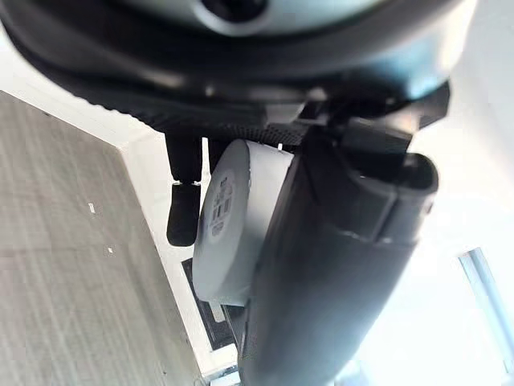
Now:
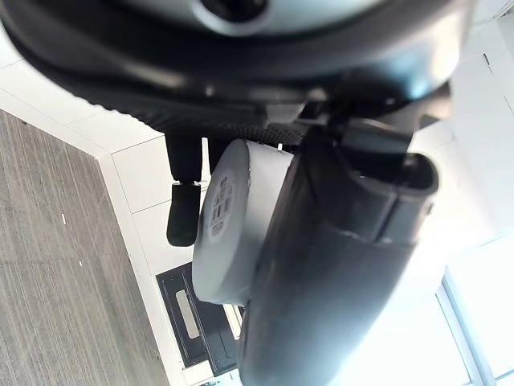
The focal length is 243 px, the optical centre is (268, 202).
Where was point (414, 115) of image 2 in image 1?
on the gripper
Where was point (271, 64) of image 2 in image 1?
on the gripper
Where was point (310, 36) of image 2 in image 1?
on the gripper
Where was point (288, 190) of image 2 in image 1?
on the gripper
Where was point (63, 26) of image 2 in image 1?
on the gripper
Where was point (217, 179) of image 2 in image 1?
on the gripper
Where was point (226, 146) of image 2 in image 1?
on the gripper
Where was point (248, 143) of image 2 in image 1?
on the gripper
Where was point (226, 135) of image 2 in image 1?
on the gripper
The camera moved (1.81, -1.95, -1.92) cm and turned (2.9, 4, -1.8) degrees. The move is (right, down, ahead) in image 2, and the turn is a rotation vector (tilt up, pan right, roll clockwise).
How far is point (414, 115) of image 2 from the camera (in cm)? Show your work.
Same point in image 1: it moves with the camera, so can't triangulate
Depth ~ 5.3 cm
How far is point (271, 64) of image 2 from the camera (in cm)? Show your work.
Same point in image 1: it moves with the camera, so can't triangulate
Depth ~ 4.5 cm
